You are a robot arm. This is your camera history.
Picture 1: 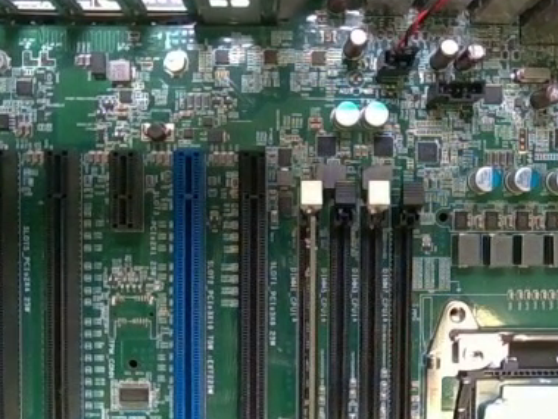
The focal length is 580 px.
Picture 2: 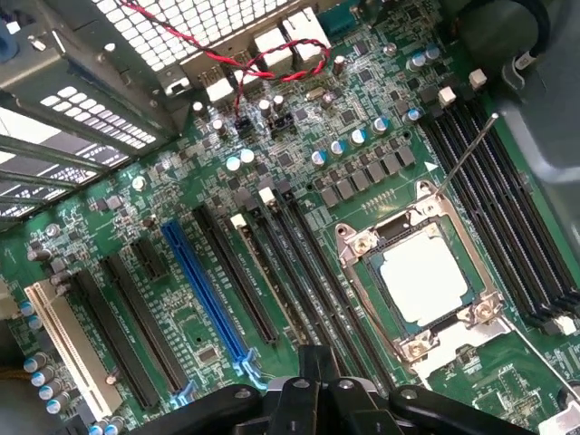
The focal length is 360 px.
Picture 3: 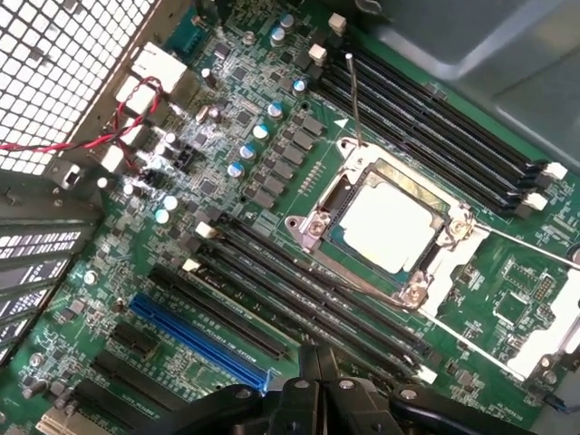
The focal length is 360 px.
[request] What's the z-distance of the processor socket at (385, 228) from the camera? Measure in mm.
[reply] 206 mm
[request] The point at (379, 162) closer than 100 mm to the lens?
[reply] no
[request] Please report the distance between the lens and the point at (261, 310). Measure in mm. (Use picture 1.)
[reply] 188 mm
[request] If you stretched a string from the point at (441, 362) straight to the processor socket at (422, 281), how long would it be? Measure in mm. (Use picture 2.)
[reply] 47 mm
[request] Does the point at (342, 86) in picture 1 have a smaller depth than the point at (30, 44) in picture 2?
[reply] no
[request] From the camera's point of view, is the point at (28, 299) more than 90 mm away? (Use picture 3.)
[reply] yes
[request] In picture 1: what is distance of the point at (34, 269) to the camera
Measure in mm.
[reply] 190 mm
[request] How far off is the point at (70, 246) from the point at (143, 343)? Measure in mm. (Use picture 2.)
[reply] 73 mm
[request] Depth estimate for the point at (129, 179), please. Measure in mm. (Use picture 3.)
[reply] 212 mm
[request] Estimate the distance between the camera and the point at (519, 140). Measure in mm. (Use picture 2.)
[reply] 217 mm
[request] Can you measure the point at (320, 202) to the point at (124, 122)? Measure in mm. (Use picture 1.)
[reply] 72 mm
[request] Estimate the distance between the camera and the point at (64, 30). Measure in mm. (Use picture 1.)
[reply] 194 mm
